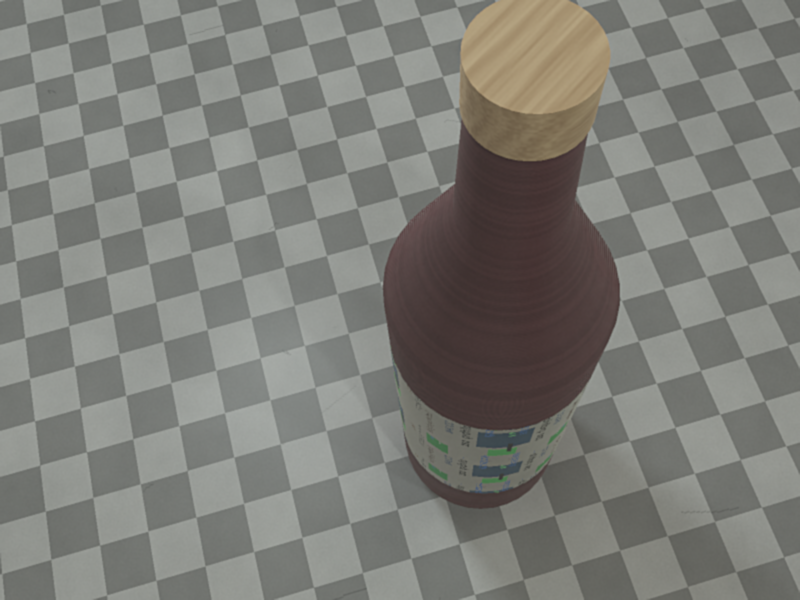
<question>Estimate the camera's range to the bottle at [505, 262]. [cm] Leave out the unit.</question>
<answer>23</answer>
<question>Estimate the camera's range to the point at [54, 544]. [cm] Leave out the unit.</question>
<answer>44</answer>
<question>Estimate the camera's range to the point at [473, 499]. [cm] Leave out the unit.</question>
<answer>42</answer>
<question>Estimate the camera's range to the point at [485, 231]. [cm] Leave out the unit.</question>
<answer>22</answer>
